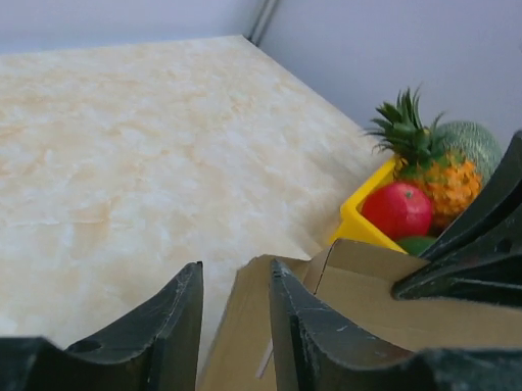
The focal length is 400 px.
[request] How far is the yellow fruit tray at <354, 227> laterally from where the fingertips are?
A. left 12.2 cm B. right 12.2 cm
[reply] B
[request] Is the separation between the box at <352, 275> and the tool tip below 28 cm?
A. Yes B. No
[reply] A
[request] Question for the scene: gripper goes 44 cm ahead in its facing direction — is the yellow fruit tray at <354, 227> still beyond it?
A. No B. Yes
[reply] A
